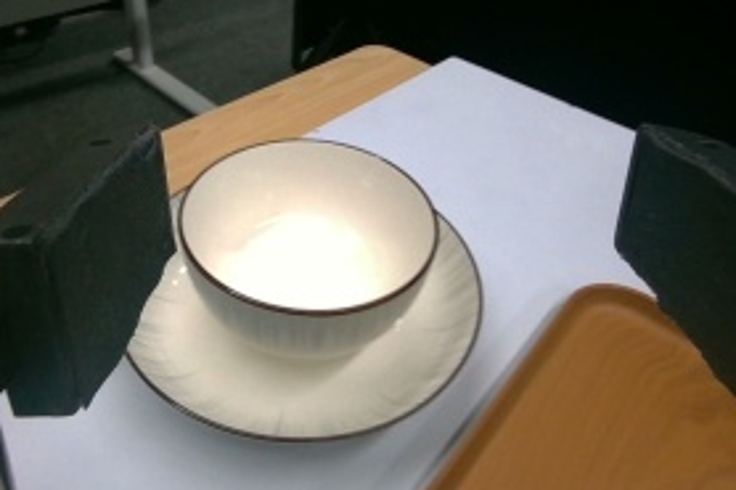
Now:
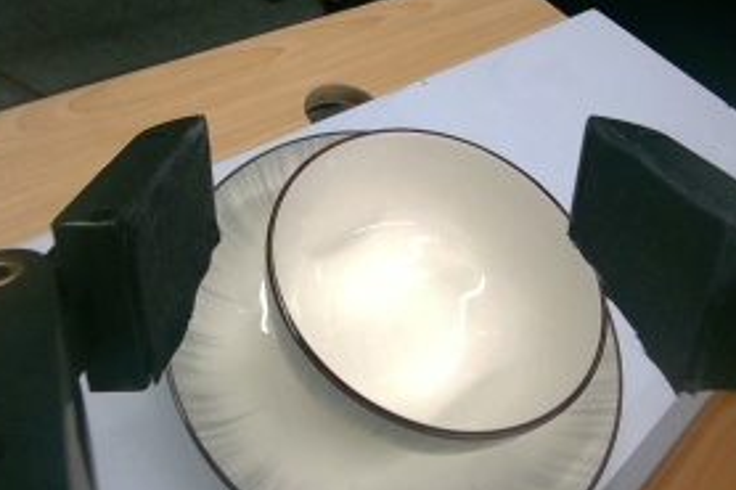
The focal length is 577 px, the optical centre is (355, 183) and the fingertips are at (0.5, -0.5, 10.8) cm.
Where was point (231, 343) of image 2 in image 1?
[176, 330]
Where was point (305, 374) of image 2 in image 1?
[240, 317]
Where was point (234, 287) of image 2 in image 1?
[174, 292]
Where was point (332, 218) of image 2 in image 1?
[238, 220]
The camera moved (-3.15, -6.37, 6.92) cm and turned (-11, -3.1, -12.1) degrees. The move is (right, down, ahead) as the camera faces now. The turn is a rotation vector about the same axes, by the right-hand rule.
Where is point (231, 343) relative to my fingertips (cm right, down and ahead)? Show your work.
In image 1: (176, 330)
Lens distortion: small
Corrected for the turn = (176, 330) rotated by (11, 3.1, 12.1) degrees = (199, 180)
Shift in y = 180 − 343 = -163 px
Pixels from centre = 180 − 183 = -3 px
Depth = (focal length × move down − pixels from centre × move ahead) / shift = (577 × (-6.37) − (-3) × 6.92) / (-163) = (-3675.49 − (-20.76)) / (-163) = -3654.73 / (-163) = 22.4 cm
Right of the camera = (x − centre x) × depth / focal length = (231 − 355) × 22.4 / 577 = -4.8 cm
Down from the camera = (y − centre y) × depth / focal length = (343 − 183) × 22.4 / 577 = 6.2 cm
Offset = (right, down, depth) − fingertips = (-4.8, 6.2, 22.4) − (0.5, -0.5, 10.8) = (-5.3, 6.7, 11.6) cm
Between the fingers? no
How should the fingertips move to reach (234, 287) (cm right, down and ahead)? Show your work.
In image 1: (174, 292)
Lens distortion: small
Corrected for the turn = (174, 292) rotated by (11, 3.1, 12.1) degrees = (203, 144)
Shift in y = 144 − 287 = -143 px
Pixels from centre = 144 − 183 = -39 px
Depth = (focal length × move down − pixels from centre × move ahead) / shift = (577 × (-6.37) − (-39) × 6.92) / (-143) = (-3675.49 − (-269.88)) / (-143) = -3405.61 / (-143) = 23.8 cm
Right of the camera = (x − centre x) × depth / focal length = (234 − 355) × 23.8 / 577 = -5.0 cm
Down from the camera = (y − centre y) × depth / focal length = (287 − 183) × 23.8 / 577 = 4.3 cm
Offset = (right, down, depth) − fingertips = (-5.0, 4.3, 23.8) − (0.5, -0.5, 10.8) = (-5.5, 4.8, 13.0) cm
Between the fingers? no
